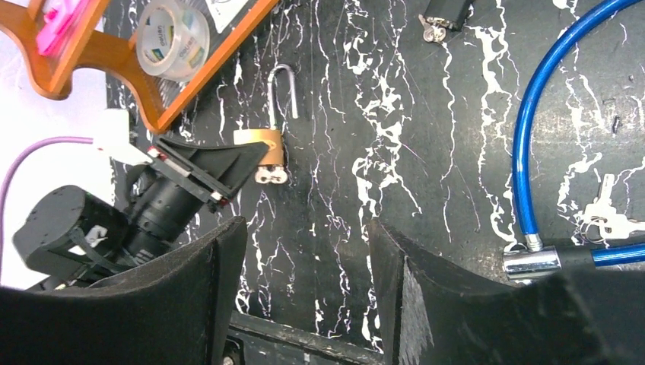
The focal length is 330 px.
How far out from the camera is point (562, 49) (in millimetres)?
258

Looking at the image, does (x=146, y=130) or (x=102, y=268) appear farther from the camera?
(x=146, y=130)

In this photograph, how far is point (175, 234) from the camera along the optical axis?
1.119ft

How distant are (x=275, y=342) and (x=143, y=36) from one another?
474 mm

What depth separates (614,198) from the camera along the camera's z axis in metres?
0.251

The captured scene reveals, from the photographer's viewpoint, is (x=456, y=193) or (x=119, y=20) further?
(x=119, y=20)

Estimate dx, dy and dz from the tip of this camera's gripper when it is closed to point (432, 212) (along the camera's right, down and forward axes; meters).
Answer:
(0.116, 0.009, 0.177)

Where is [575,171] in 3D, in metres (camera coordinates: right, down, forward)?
(0.203, -0.012, 0.263)

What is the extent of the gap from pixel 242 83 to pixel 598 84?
1.287 ft

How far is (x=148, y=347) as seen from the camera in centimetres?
6.4

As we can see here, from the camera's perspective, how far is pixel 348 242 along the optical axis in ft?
1.241

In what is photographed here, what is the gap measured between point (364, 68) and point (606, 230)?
0.262 m

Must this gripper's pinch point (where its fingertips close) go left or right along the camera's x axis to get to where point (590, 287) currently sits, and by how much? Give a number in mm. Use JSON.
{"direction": "right", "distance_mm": 35}

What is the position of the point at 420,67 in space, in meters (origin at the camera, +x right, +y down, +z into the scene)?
(0.097, -0.118, 0.327)

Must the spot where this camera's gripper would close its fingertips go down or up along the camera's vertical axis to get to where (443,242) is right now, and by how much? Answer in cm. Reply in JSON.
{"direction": "down", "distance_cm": 3.7}

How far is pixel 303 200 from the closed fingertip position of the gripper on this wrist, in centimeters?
26.2

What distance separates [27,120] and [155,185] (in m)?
0.467

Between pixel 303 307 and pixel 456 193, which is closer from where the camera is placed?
pixel 456 193

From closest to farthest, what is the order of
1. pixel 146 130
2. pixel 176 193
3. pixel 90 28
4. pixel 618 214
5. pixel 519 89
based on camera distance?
pixel 618 214 → pixel 519 89 → pixel 176 193 → pixel 90 28 → pixel 146 130

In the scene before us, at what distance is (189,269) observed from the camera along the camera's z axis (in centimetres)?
8.6

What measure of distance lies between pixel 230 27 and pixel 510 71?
349 millimetres

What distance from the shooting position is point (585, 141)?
0.850 feet

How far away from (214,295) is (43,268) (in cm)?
25.5

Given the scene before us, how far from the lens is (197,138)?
51.9 cm

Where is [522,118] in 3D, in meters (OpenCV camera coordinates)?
(0.166, -0.056, 0.272)

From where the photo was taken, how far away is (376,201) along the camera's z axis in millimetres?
358

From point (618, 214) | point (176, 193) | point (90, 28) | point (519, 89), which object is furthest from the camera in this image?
point (90, 28)
